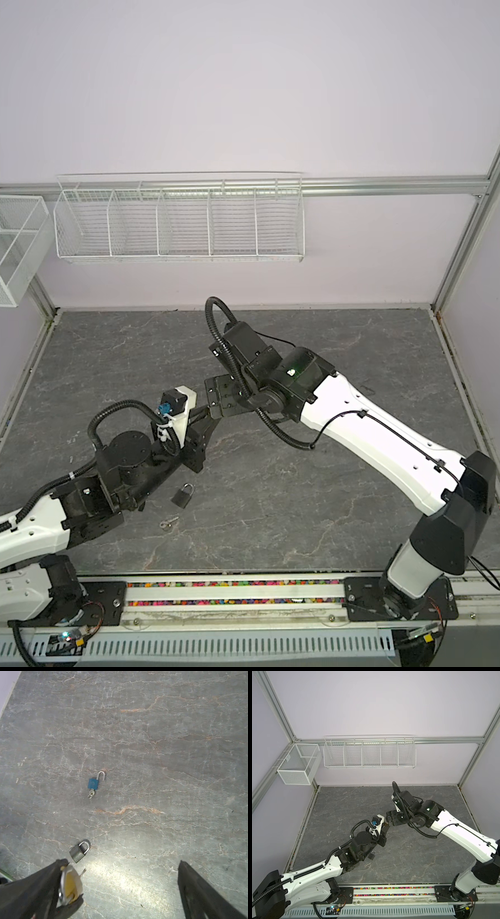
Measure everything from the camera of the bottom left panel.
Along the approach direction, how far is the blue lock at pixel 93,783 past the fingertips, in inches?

10.7

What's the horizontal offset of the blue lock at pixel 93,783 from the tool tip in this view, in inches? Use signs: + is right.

-2.5

